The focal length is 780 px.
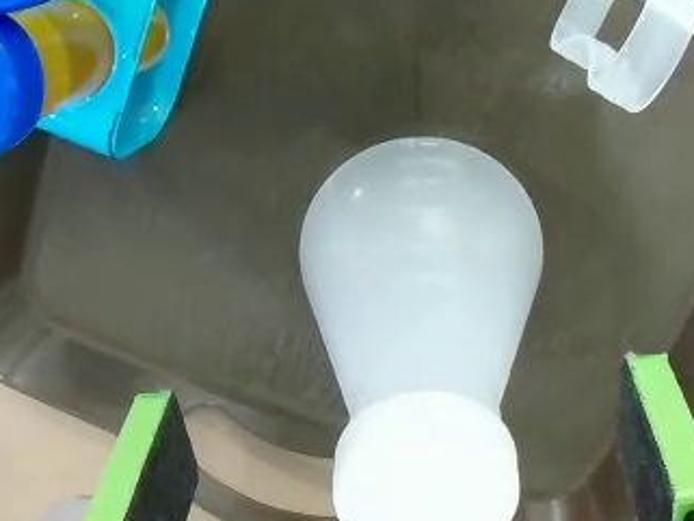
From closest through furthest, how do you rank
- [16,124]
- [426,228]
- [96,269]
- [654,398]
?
1. [654,398]
2. [16,124]
3. [426,228]
4. [96,269]

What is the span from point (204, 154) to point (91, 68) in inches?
3.19

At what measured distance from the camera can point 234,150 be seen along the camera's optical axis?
274 millimetres

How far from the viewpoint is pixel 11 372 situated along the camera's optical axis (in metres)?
0.29

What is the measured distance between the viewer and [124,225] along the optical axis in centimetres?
29.0

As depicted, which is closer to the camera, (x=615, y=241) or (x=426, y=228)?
(x=426, y=228)

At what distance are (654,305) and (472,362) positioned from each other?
148 mm

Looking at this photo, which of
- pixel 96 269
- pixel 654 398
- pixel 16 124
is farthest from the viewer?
pixel 96 269

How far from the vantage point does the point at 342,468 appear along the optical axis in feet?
0.51

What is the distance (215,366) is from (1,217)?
0.10 m

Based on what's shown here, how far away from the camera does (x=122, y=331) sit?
30.8 cm

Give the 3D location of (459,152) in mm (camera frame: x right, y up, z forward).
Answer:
(37, 35, 252)

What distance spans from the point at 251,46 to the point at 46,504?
9.61 inches

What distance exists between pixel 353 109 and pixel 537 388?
5.17 inches

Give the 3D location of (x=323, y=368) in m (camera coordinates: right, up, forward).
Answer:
(-0.009, -0.043, 0.306)

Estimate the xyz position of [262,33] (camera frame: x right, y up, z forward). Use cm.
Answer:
(-2.9, 7.7, 25.7)

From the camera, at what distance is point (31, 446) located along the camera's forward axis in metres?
0.34

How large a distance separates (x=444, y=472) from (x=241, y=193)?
15.6cm

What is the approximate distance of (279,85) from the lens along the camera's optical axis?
0.26 metres

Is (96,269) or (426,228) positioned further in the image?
(96,269)

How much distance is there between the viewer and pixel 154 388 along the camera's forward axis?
0.31m

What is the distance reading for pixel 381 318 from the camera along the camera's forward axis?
7.27 inches
